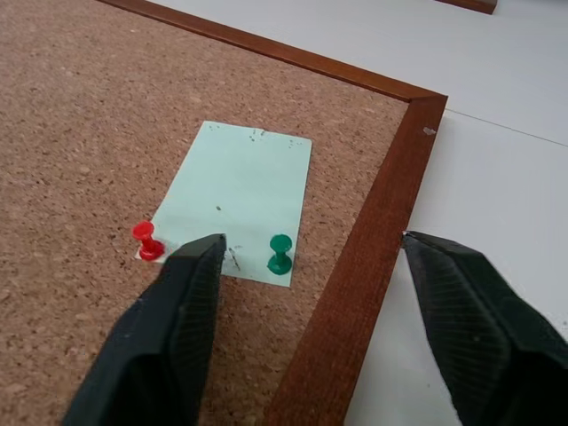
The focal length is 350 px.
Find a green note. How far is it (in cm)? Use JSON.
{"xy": [232, 201], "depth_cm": 13.0}
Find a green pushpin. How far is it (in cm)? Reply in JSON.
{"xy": [281, 253], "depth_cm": 10.6}
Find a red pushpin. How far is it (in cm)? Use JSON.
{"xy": [146, 240], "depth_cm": 10.6}
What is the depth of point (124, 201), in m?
0.12
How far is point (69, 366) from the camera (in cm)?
8.8
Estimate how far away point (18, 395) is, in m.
0.08
